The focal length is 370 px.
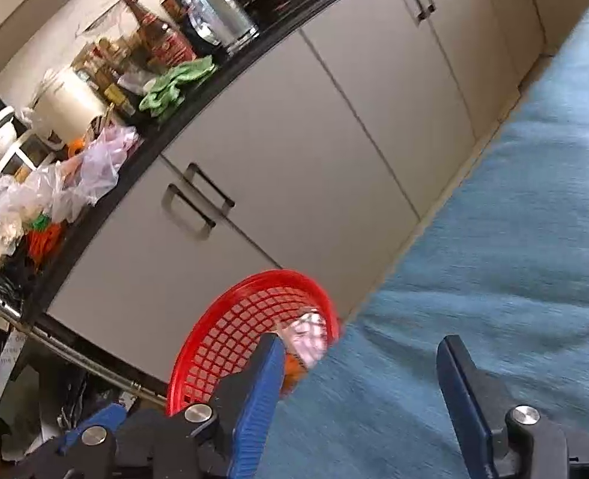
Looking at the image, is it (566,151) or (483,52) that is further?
(483,52)

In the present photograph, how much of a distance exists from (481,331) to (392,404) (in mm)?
49

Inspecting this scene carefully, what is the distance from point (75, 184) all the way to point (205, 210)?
26.8cm

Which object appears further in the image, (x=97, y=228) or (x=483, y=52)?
(x=483, y=52)

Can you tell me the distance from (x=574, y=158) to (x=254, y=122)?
2.123 feet

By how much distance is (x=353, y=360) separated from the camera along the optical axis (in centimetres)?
16.6

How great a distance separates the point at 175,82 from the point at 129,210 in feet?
0.926

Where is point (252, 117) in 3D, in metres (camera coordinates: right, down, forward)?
(-0.090, -0.245, 0.717)

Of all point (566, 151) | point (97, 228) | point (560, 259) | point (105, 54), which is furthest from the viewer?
point (105, 54)

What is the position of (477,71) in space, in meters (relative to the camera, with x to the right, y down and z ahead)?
(0.587, -0.569, 1.027)

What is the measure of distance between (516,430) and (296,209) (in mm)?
787

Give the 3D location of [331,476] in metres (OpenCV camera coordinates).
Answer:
(0.012, 0.103, 0.136)

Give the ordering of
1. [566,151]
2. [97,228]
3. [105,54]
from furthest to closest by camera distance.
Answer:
[105,54] → [97,228] → [566,151]

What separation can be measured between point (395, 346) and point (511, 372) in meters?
0.055

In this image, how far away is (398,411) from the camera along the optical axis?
5.40 inches

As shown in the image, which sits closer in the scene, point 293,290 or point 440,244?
point 440,244

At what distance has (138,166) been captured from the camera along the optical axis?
0.624 metres

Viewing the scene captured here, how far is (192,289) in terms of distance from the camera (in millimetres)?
760

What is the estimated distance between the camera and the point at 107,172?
584mm

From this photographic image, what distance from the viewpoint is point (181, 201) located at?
0.695m

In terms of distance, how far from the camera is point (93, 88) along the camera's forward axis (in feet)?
2.502

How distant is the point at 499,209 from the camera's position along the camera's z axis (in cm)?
16.4

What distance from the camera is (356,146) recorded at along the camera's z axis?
0.875 metres
